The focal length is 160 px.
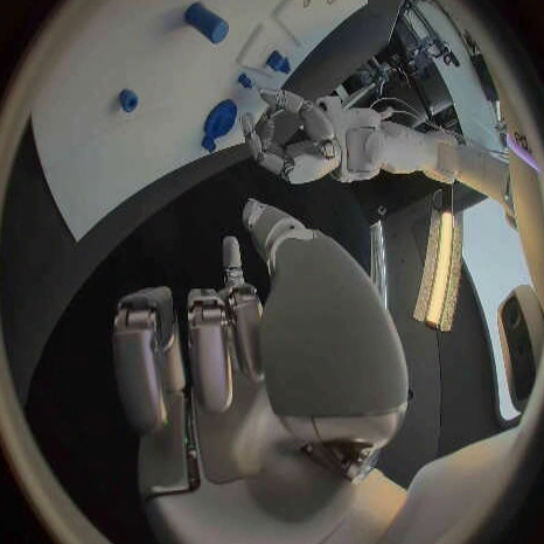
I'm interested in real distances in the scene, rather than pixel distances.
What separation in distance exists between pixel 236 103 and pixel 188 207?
8.51 inches

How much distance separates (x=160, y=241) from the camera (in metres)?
0.278

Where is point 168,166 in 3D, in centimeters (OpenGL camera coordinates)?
(-16.3, 13.4, -19.3)

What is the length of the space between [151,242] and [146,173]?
13.9cm

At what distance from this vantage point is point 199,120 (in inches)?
6.71

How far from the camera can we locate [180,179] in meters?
0.291

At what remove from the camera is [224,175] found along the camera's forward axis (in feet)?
1.354

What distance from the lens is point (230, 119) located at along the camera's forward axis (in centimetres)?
20.4

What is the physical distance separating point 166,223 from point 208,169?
0.527 feet

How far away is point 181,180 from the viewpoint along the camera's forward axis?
29.5cm

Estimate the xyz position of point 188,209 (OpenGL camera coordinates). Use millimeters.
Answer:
(-198, 119, -329)

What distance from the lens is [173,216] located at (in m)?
0.300

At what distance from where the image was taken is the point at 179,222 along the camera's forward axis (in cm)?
31.1

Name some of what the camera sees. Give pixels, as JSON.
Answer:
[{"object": "board", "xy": [102, 146]}]
